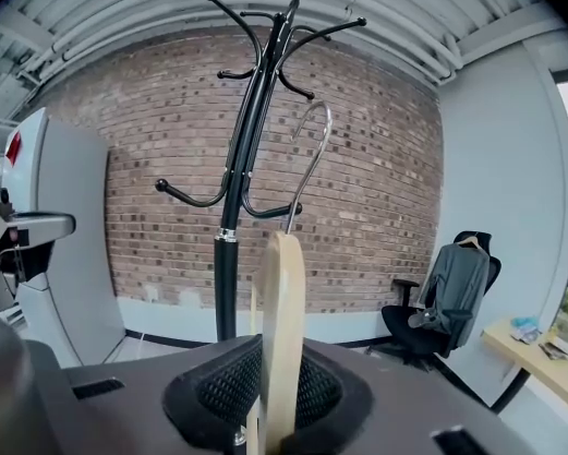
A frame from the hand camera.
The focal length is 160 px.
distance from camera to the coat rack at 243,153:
29.6 centimetres
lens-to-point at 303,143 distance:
98.9 centimetres
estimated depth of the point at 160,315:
92.4 centimetres
